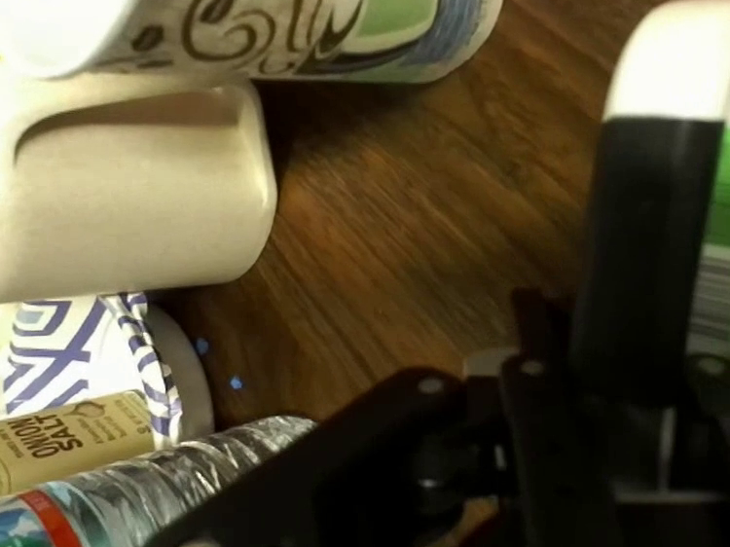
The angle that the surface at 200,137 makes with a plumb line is 1°.
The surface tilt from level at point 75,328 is 59°.
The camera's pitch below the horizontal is 45°.
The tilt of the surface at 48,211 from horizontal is 88°.
